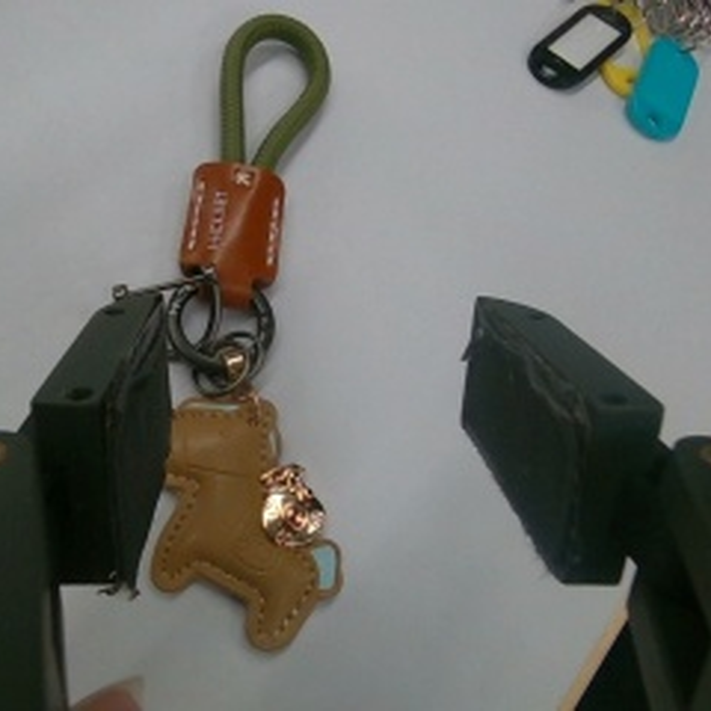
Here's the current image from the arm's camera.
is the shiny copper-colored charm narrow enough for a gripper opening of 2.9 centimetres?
Yes.

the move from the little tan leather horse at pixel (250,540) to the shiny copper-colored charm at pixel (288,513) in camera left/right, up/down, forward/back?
Right: 0.9 centimetres, up: 0.5 centimetres and forward: 0.4 centimetres.

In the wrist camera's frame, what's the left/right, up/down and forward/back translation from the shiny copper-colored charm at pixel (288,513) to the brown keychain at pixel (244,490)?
Left: 1.0 centimetres, up: 0.6 centimetres and back: 0.1 centimetres.

